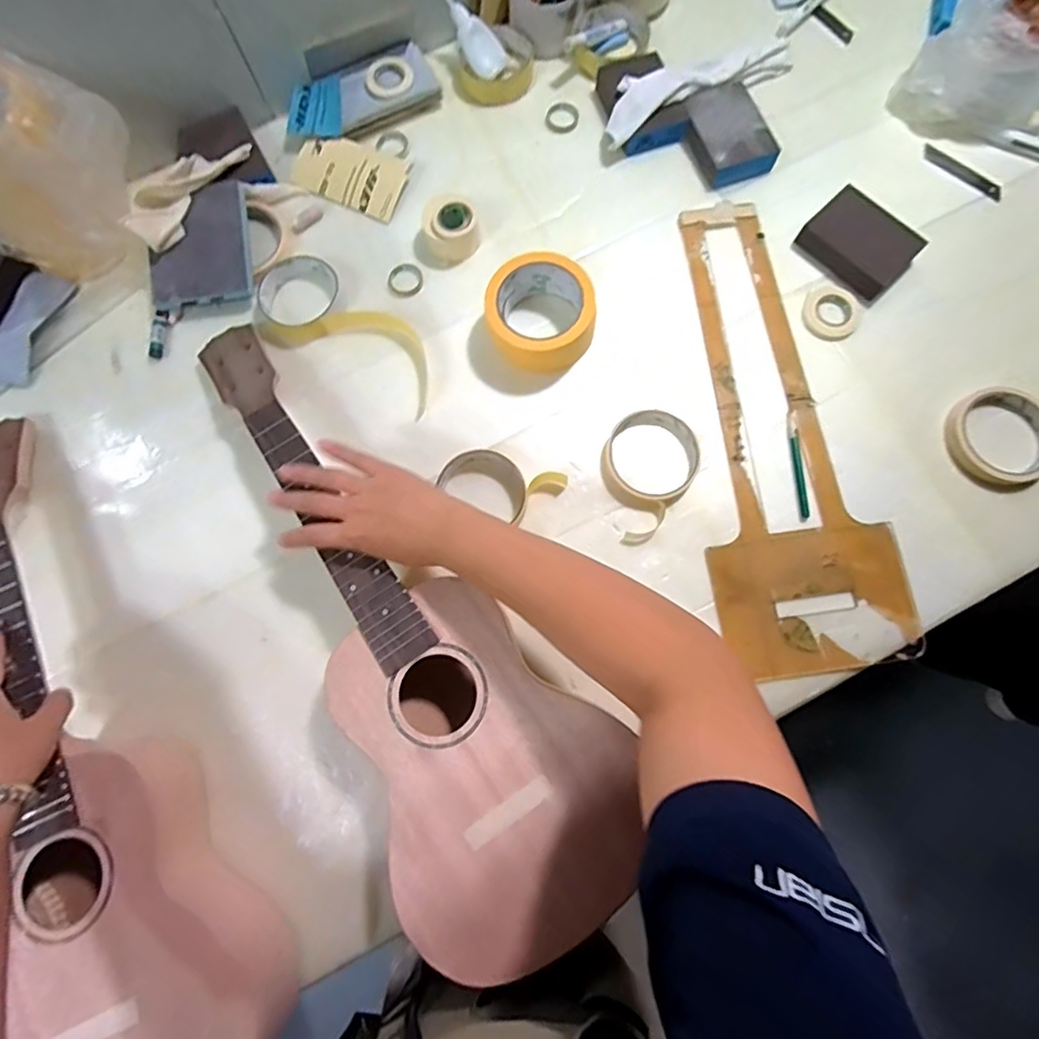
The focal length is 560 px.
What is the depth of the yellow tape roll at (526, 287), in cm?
52.7
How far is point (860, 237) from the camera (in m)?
0.54
